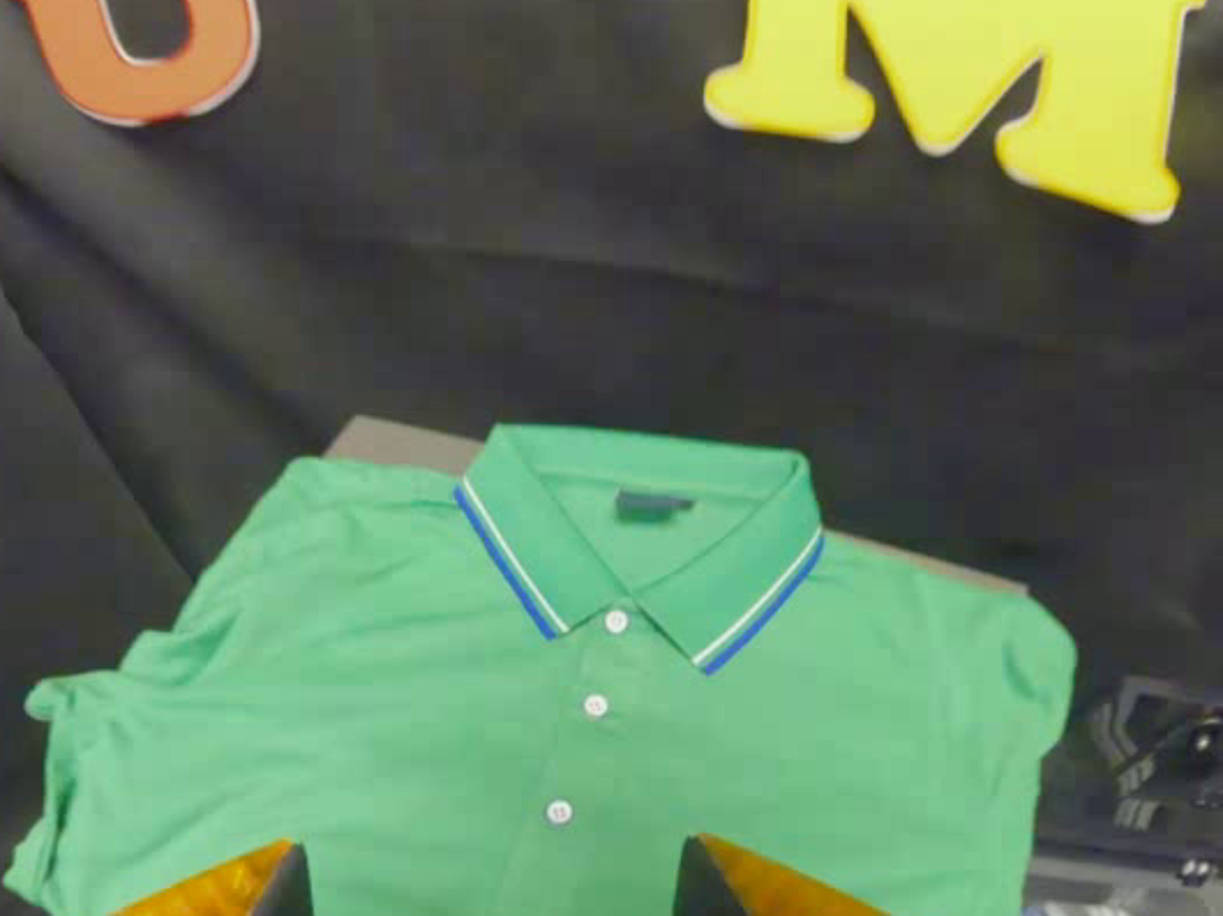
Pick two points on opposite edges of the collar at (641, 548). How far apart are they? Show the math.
Real size: about 14.7 cm
Edges: (476, 529), (810, 569)
Apparent size = sqrt((810 - 476)^2 + (569 - 529)^2) = 336 px
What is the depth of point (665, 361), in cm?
67.3
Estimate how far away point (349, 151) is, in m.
0.54
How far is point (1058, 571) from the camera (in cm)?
74.8
